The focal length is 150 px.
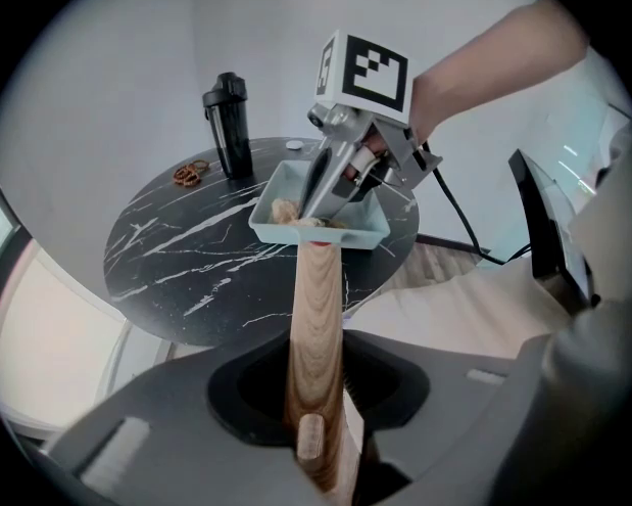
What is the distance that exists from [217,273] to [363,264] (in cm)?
17.2

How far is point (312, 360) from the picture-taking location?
7.5 centimetres

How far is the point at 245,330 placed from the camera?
0.410ft

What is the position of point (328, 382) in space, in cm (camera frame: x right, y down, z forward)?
(0.7, 7.0, 6.8)

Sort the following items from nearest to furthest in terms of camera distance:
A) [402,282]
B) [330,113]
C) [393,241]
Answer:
[330,113], [393,241], [402,282]

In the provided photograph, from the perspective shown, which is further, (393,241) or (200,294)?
(393,241)

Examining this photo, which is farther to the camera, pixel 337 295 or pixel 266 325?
pixel 266 325

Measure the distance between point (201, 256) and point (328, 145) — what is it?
0.20 meters

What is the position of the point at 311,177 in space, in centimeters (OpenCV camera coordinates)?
(-0.5, -9.2, 17.7)

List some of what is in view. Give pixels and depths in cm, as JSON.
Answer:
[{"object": "scrubber", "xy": [285, 210], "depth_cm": 18.5}]

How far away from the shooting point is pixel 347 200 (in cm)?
15.2

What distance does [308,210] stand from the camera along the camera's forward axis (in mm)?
163

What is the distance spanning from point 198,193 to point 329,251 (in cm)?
32.6

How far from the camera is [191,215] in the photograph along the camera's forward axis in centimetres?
22.4

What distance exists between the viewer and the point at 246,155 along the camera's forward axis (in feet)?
0.97

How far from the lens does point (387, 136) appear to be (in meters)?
0.10

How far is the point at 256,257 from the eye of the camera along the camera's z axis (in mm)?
177
